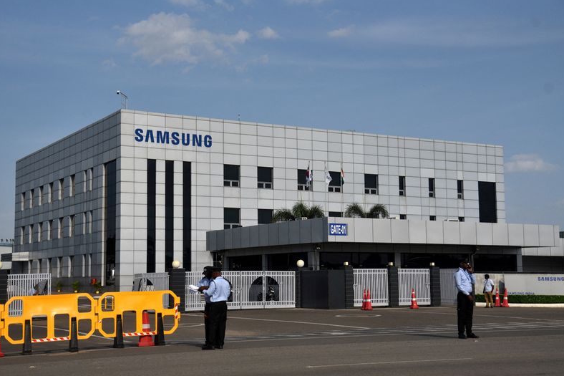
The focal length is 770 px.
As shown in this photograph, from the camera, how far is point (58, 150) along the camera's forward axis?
67110mm

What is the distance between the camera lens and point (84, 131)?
62.9m

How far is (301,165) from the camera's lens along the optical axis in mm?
63097

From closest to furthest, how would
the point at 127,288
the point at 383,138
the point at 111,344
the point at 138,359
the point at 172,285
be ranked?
the point at 138,359
the point at 111,344
the point at 172,285
the point at 127,288
the point at 383,138

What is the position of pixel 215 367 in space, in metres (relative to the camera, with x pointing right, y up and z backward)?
(-1.20, -3.21, -13.71)

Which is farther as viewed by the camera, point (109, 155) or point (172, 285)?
point (109, 155)

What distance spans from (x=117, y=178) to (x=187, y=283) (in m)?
20.6

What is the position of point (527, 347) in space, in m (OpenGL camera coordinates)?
(5.24, -3.40, -16.31)

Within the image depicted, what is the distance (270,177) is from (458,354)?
156ft

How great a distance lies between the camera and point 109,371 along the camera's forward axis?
1342 centimetres

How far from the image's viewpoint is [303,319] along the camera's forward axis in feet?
98.7

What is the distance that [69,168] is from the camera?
65.0m

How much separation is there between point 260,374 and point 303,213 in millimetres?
44121

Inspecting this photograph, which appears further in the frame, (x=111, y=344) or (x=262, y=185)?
(x=262, y=185)

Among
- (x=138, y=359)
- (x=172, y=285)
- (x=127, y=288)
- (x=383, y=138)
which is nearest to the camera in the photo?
(x=138, y=359)

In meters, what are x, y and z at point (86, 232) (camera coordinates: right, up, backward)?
(-15.82, -3.59, -61.83)

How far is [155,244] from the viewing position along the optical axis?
5699 cm

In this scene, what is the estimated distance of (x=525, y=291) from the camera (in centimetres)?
4151

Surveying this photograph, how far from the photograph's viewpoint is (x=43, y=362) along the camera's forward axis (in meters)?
15.6

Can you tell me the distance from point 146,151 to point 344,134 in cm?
1750

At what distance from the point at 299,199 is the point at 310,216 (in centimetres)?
577

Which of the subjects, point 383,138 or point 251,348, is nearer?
point 251,348

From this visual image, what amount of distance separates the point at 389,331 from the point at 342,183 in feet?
134
